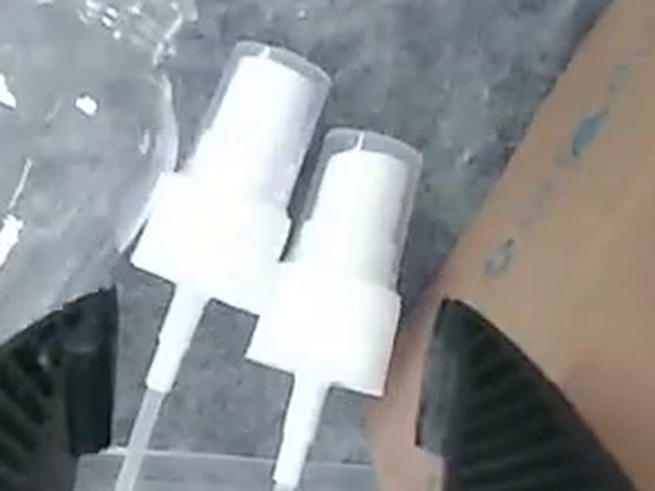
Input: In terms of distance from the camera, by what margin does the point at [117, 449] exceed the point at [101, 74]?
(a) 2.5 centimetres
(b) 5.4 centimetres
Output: a
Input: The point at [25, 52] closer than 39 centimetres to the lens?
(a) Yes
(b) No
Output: a
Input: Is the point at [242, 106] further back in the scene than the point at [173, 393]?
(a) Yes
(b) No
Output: b
